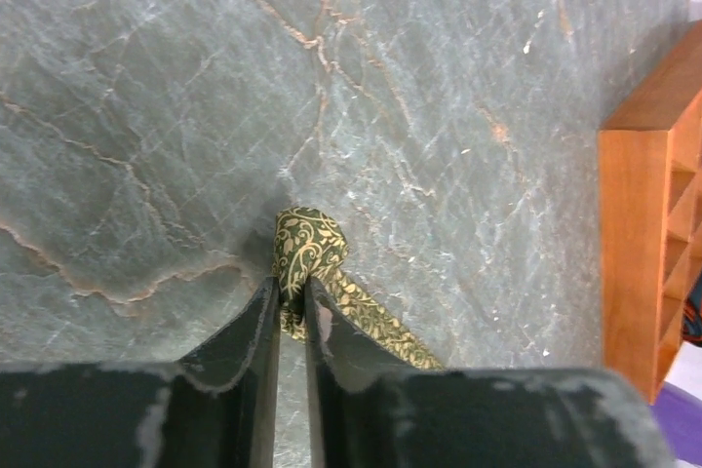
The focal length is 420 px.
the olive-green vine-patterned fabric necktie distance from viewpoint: 149 mm
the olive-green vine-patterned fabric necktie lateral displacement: 7 mm right
